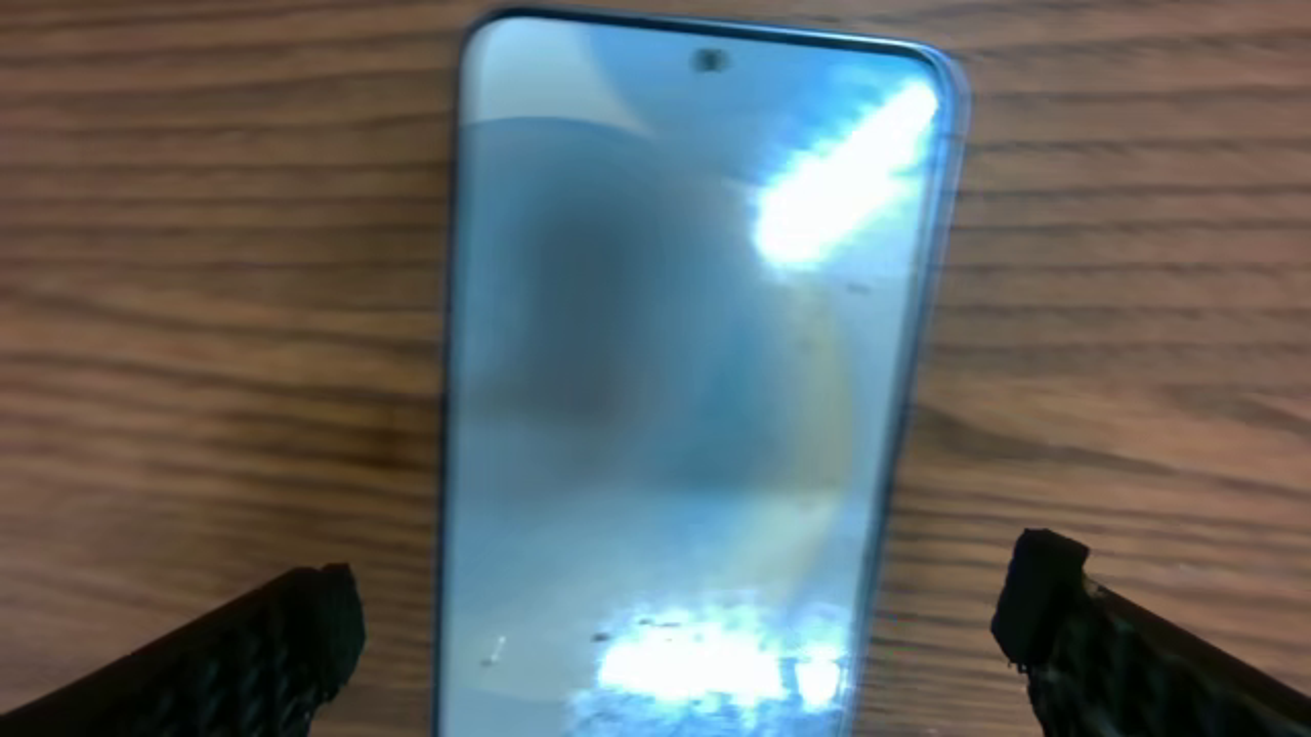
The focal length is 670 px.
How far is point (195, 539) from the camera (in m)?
0.122
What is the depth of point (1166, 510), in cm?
12.1
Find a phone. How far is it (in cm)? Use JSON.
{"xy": [707, 160], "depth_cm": 10.1}
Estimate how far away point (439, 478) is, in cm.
11.9
